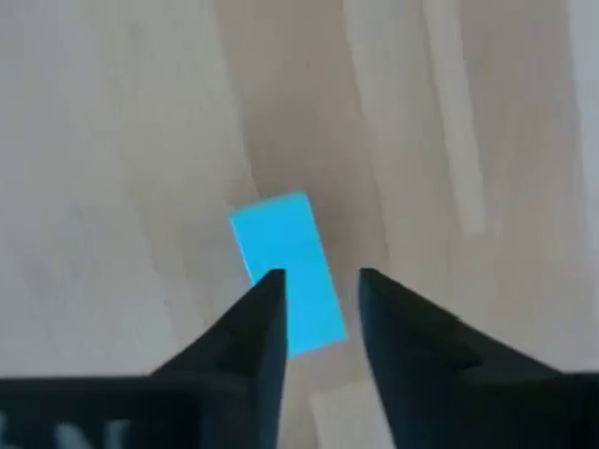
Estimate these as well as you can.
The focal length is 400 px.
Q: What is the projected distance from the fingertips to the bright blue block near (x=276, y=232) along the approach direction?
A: 29 mm
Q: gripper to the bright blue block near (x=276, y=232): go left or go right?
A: left
